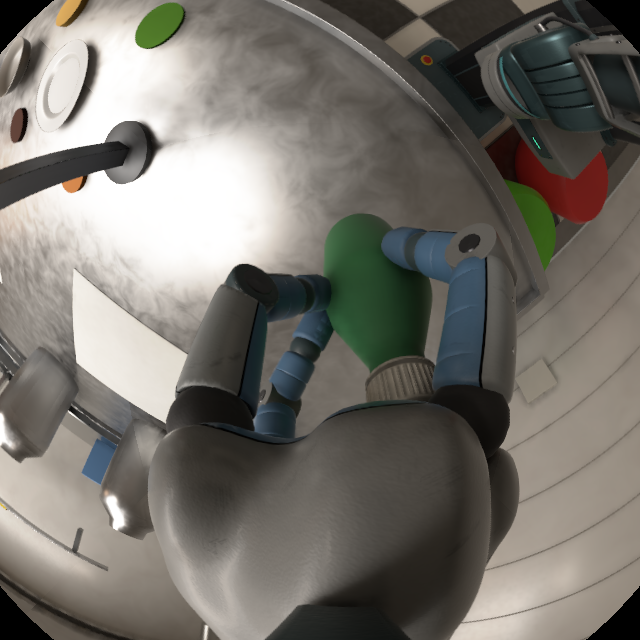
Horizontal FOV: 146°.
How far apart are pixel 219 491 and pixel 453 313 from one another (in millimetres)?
67

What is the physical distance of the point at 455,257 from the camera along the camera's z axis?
72 mm

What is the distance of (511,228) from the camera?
32.5 centimetres

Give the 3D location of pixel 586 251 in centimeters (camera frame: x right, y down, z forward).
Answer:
(178.9, -46.0, 94.7)

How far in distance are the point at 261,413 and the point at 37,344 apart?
4.655ft

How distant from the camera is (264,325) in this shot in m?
0.081

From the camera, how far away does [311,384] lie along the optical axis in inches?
23.91

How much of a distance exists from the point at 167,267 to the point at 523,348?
5.628 feet

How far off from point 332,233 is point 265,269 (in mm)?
250

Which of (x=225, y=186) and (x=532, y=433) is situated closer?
(x=225, y=186)

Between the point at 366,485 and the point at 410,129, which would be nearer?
the point at 366,485

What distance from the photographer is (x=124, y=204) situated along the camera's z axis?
33.9cm

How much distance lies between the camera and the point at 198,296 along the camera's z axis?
0.462 m

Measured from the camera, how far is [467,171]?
0.299 meters

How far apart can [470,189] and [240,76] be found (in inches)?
15.55

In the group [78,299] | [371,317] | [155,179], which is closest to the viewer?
[371,317]

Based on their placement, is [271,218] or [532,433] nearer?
[271,218]

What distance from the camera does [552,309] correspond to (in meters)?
1.078

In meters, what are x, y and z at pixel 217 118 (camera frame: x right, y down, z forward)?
(-0.153, -0.301, 0.267)

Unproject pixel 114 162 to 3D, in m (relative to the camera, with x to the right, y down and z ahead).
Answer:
(-0.333, -0.255, 0.251)

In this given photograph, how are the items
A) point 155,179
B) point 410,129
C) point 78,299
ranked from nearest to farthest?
point 410,129, point 155,179, point 78,299

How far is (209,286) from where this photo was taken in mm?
448

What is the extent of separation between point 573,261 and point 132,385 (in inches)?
96.74
